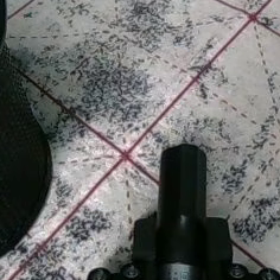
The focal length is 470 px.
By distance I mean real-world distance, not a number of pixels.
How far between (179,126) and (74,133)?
47 mm

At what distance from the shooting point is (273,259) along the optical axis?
0.185 m

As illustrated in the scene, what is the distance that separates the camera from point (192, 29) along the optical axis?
9.27 inches

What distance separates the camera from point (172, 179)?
0.559 ft

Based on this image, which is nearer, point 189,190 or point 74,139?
point 189,190

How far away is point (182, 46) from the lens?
0.230 m

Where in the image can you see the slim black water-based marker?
[184,185]

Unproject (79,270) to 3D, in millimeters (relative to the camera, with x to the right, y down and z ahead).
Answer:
(-23, 49, 186)

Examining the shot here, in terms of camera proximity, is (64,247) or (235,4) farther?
(235,4)

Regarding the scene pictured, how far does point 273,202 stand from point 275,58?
0.074 meters

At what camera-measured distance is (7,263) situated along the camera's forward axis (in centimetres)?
18.7

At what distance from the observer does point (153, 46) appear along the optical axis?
0.231 metres

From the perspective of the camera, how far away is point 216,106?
0.705 feet

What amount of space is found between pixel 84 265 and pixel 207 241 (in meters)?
0.053

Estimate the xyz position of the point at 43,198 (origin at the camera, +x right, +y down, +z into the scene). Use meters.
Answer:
(-0.039, 0.023, 0.196)

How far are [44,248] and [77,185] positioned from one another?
0.091 feet

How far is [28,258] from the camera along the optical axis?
0.188 m
